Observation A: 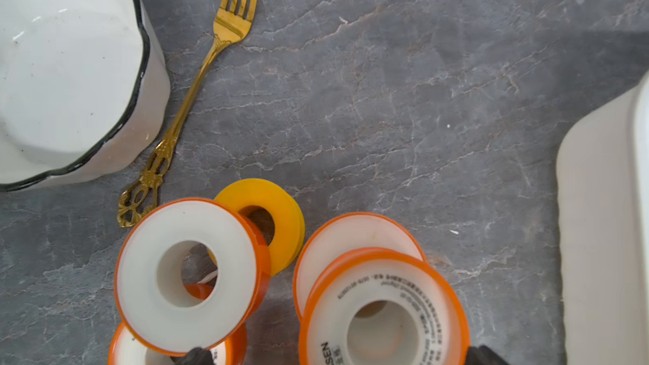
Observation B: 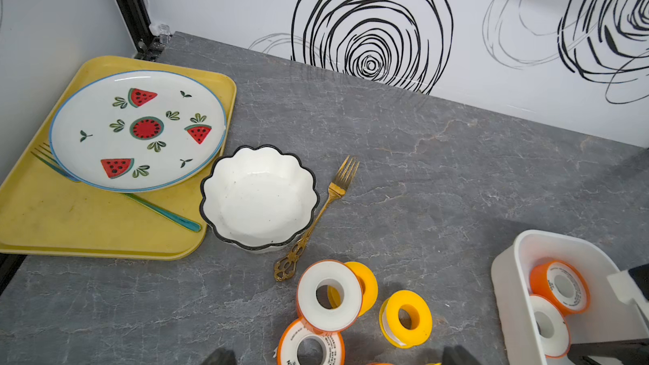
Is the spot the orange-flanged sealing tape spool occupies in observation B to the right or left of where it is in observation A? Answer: right
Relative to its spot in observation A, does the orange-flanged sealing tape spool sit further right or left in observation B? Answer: right
